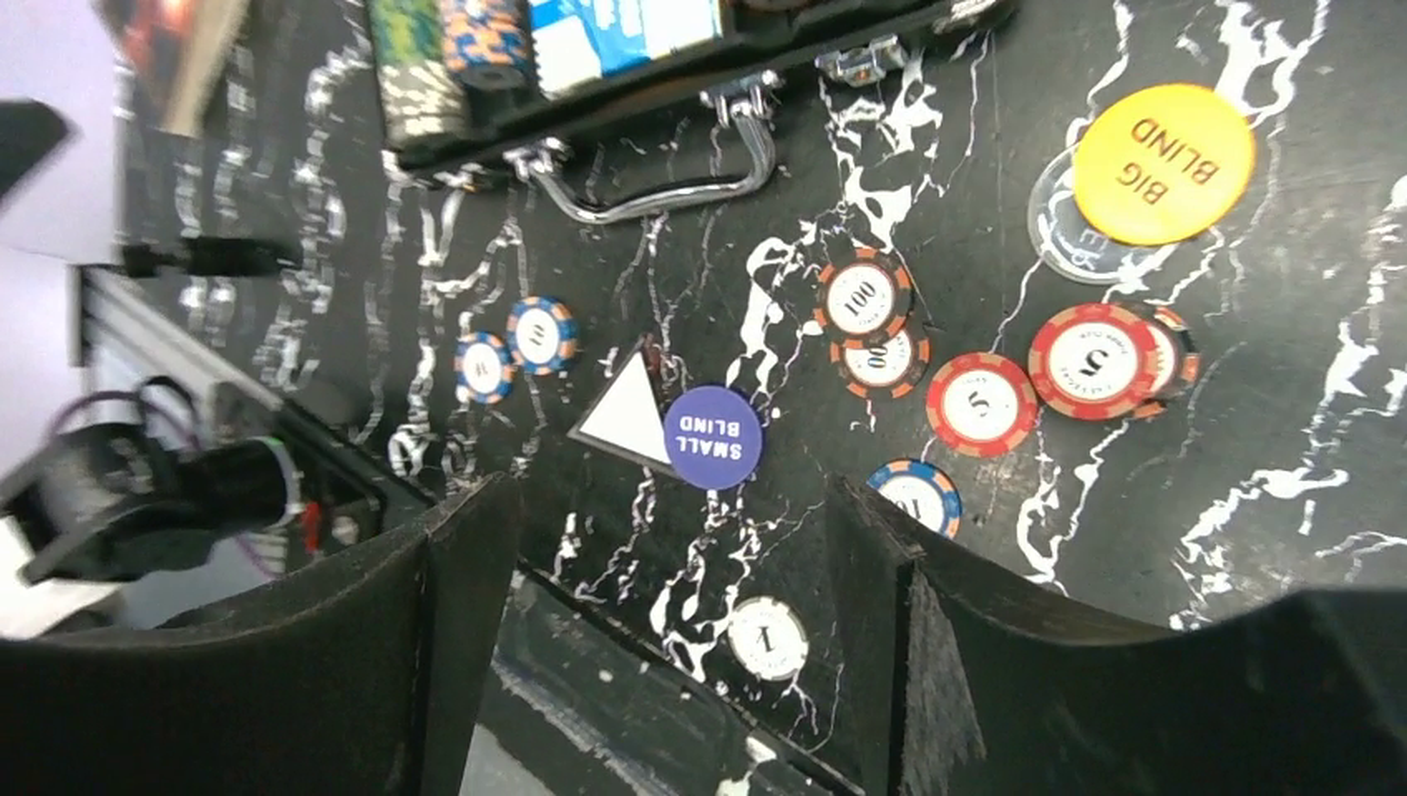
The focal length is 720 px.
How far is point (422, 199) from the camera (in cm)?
40.4
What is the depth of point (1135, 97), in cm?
22.6
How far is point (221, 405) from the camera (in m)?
0.54
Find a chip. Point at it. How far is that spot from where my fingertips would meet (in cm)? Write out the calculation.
Where the fingertips would meet: pixel (666, 490), depth ~ 14.9 cm
Chip: pixel (984, 407), depth ~ 26.8 cm
Ahead = object depth - fingertip depth = 26.8 - 14.9 = 11.9 cm
Right of the fingertips ~ 11.2 cm
Down from the fingertips ~ -1.7 cm
Total distance = sqrt(ahead**2 + right**2 + down**2) = sqrt(11.9**2 + 11.2**2 + (-1.7)**2) = 16.4 cm
